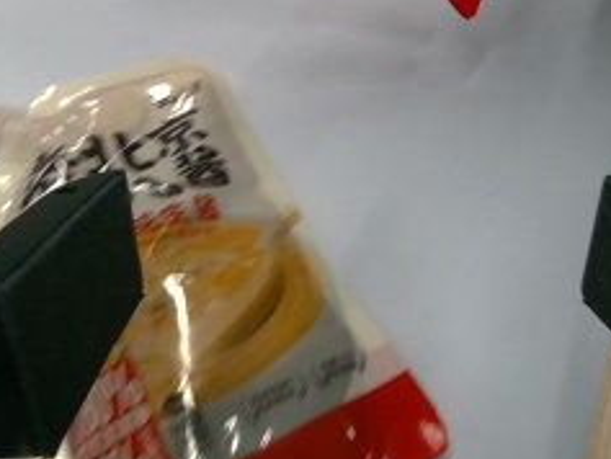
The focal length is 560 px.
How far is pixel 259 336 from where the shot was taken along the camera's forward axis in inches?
5.50

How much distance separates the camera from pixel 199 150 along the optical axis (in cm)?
17.5

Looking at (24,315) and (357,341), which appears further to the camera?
(357,341)

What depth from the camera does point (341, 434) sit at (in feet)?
0.424

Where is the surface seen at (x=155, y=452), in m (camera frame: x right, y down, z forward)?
(-0.033, 0.050, 0.127)

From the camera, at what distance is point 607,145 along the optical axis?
20.1cm

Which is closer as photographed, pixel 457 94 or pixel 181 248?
pixel 181 248

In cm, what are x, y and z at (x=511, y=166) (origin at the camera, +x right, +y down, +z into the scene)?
(7.3, -2.2, 19.4)

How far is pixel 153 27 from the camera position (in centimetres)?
22.7

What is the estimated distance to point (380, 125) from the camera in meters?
0.202

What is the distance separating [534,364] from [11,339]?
0.448 ft

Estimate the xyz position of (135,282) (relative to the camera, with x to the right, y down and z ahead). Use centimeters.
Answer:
(-3.0, 0.9, 10.2)

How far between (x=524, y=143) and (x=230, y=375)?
0.442ft

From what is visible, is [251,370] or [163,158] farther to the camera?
[163,158]

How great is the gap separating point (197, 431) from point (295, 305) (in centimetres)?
3.9

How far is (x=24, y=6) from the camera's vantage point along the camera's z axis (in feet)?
0.766

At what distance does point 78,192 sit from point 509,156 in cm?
15.4

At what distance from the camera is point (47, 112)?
0.184 meters

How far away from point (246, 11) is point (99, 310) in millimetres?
177

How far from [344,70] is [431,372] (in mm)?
120

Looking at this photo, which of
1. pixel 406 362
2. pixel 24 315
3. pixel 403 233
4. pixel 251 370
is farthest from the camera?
pixel 403 233

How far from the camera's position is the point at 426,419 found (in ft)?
0.445

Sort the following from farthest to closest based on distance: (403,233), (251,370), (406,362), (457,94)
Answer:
1. (457,94)
2. (403,233)
3. (406,362)
4. (251,370)
